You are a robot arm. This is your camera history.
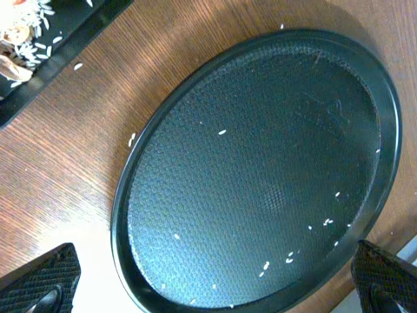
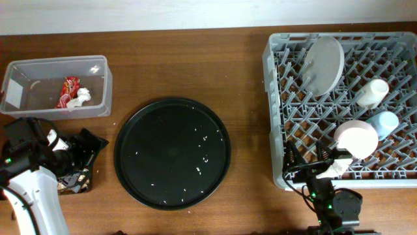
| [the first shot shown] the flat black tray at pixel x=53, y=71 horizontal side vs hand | Left |
